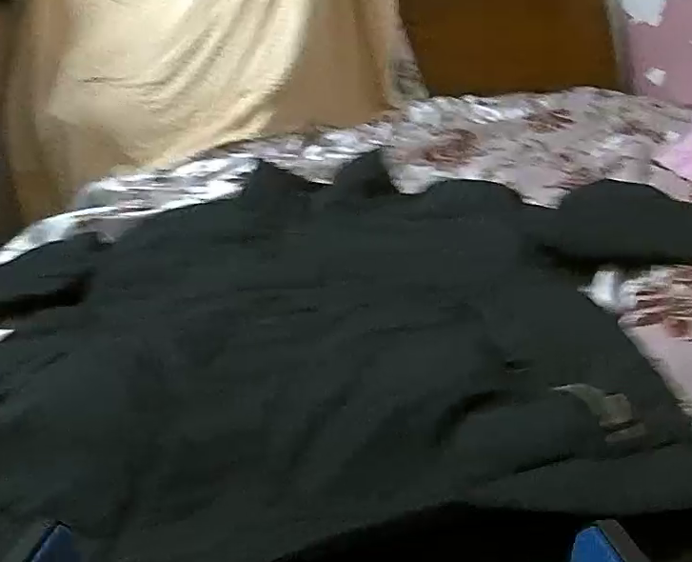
Let me know the depth of the spot at (36, 448). Roughly is fine. Write numbers in words.

Twenty-five centimetres

depth of the spot at (444, 194)
Roughly is fine. Write numbers in words.

Seventy centimetres

I'd like to know which is nearer the camera: the spot at (126, 251) or the spot at (578, 170).

The spot at (126, 251)

What distance is the spot at (58, 424) from the camera at? Roughly is fine. Write numbers in words.

Twenty-five centimetres

